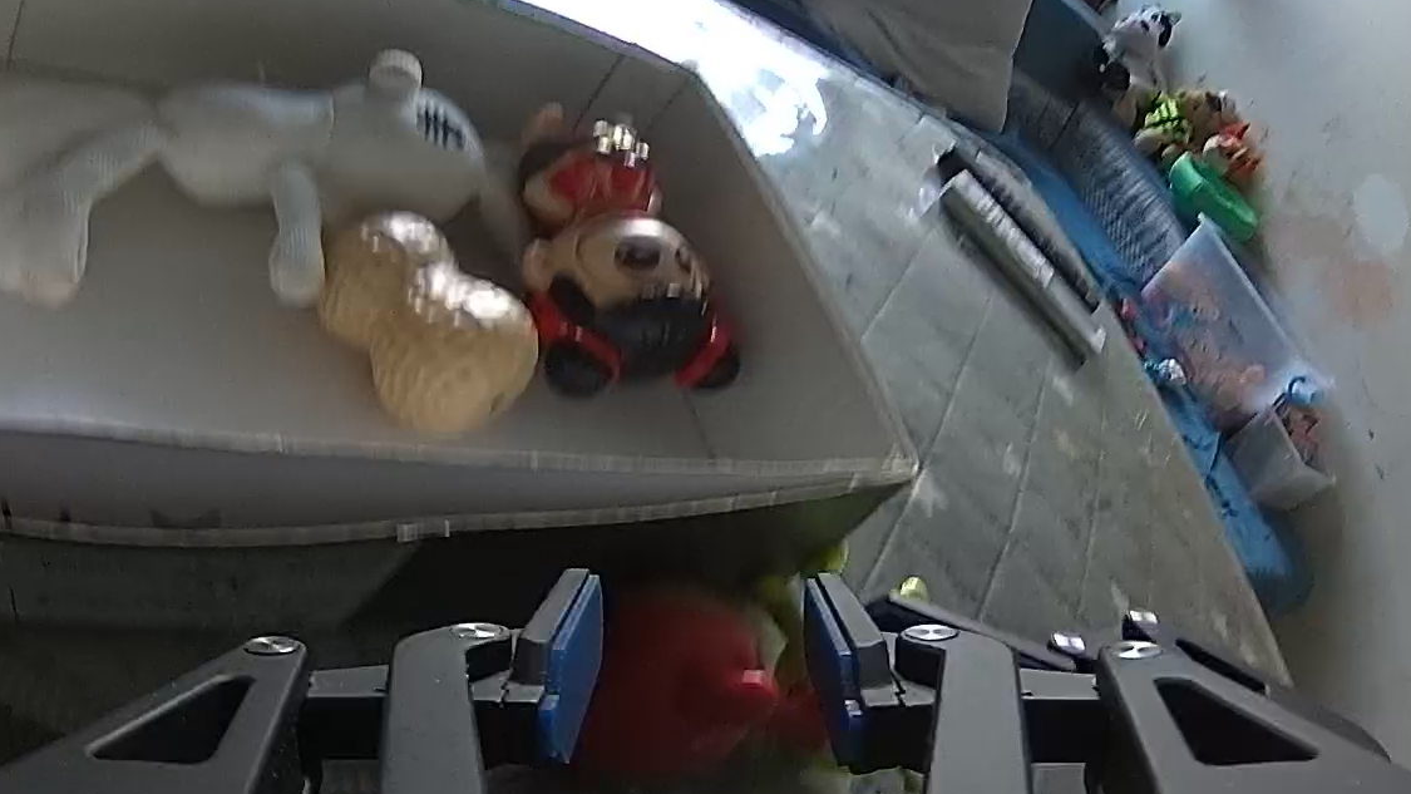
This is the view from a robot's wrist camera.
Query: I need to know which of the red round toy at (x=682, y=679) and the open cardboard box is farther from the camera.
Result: That would be the red round toy.
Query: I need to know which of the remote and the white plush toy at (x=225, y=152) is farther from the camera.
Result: That would be the remote.
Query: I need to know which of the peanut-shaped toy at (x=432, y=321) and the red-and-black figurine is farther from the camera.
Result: That would be the red-and-black figurine.
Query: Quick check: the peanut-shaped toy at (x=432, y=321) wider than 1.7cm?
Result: yes
